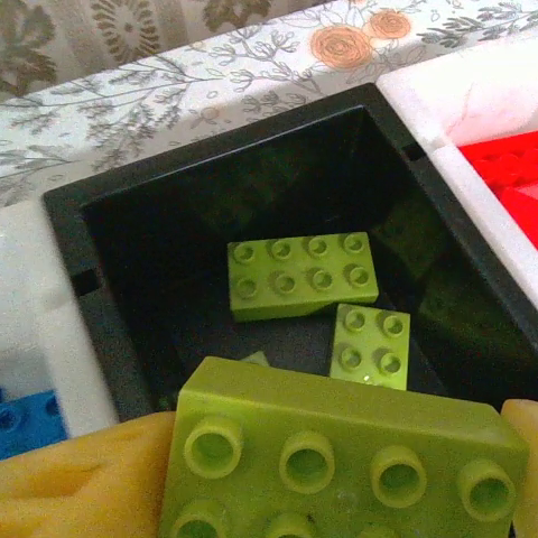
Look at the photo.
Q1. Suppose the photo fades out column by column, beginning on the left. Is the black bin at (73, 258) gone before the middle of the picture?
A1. Yes

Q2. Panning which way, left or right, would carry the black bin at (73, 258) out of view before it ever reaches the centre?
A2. Right

